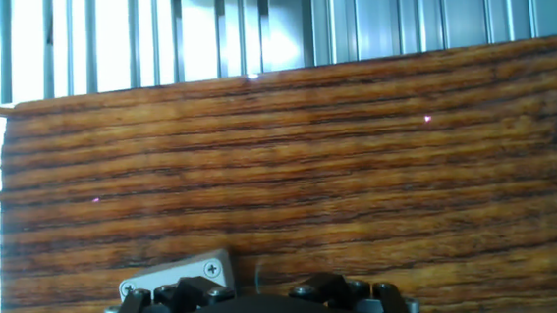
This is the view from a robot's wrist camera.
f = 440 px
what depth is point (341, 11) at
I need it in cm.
Roughly 39.4 cm.
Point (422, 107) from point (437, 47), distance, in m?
Roughly 0.055 m.
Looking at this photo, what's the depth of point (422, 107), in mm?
Roughly 383 mm.
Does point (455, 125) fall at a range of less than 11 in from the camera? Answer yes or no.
No.
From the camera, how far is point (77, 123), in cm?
Roughly 38.8 cm.
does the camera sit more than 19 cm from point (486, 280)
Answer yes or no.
Yes.
